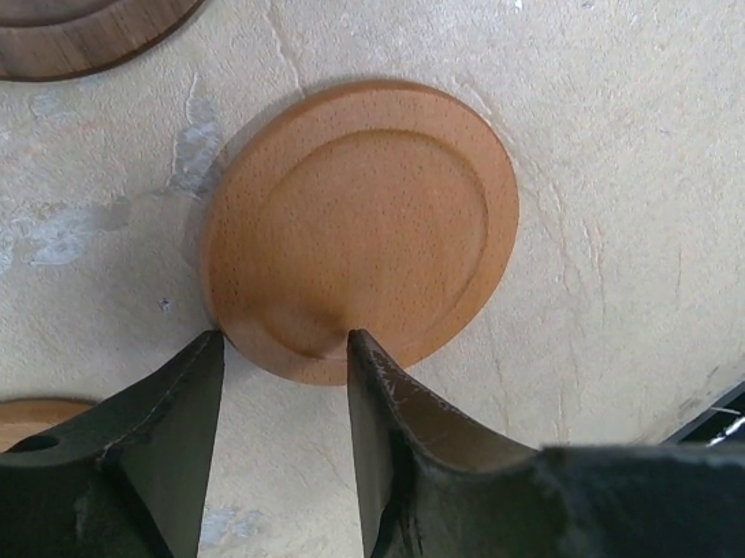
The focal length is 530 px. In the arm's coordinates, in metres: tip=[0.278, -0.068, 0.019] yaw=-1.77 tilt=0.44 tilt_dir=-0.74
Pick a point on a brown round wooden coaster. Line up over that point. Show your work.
Brown round wooden coaster: at (364, 214)
Going straight down, the gripper lands at: (283, 338)
Error right in the picture ≈ 0.021 m
Error up in the picture ≈ 0.036 m
Picture right, in the arm's axes = (cos(yaw), sin(yaw)) = (cos(-1.77), sin(-1.77)) = (-0.198, -0.980)
Picture up, in the arm's axes = (-sin(yaw), cos(yaw)) = (0.980, -0.198)
Move = error right · picture right + error up · picture up = 0.021 · (-0.198, -0.980) + 0.036 · (0.980, -0.198) = (0.031, -0.028) m
New position = tip + move = (0.278, -0.068) + (0.031, -0.028) = (0.309, -0.096) m
Distance to move = √(0.031² + (-0.028)²) = 0.042 m
Lined up before the move (within 0.02 m)? 0.042 ≥ 0.02, so no
